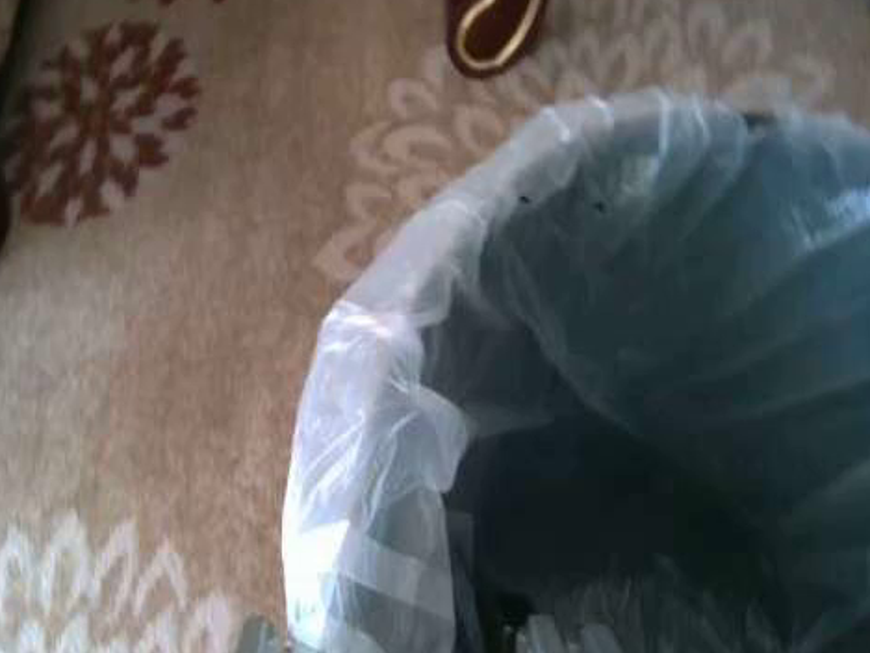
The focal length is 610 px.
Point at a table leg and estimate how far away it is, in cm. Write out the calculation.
Location: (498, 8)
Endpoints: (446, 18), (542, 18)
Size in pixels = 542 - 446 = 96 px
True size: about 8.8 cm
Distance from the camera = focal length * true size / size in pixels = 610 * 8.8 / 96 = 55.9 cm
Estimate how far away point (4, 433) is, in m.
0.512
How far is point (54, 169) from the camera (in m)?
0.612
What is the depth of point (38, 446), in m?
0.502
